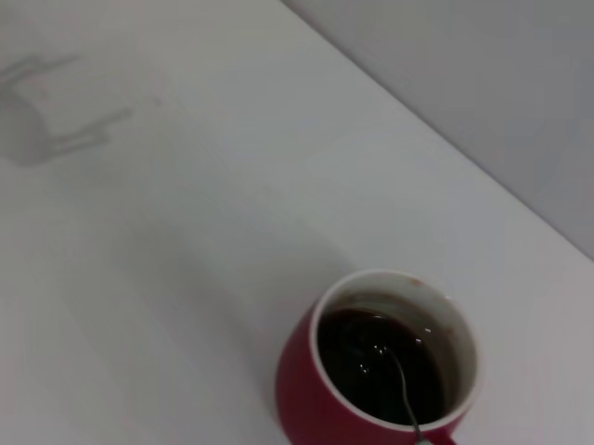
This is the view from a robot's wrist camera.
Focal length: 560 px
Order the surface at column 483, row 159 and the surface at column 211, row 231 by distance to the camera: which is closest?

the surface at column 211, row 231

Report the point-to-point distance between the surface at column 211, row 231 and the surface at column 535, row 61. Report lengths in centimetres.

23 centimetres

Measure the surface at column 109, row 214 to the surface at column 220, row 84, straight line. Report lengths in centimetres.

15 centimetres

What's the depth of the surface at column 535, row 61 in this frame, in centimetres?

36 centimetres

The surface at column 220, row 84 and the surface at column 109, row 214: which one is nearer to the camera?

the surface at column 109, row 214

Which one is deeper in the image, the surface at column 237, row 272 or the surface at column 341, row 76?

the surface at column 341, row 76

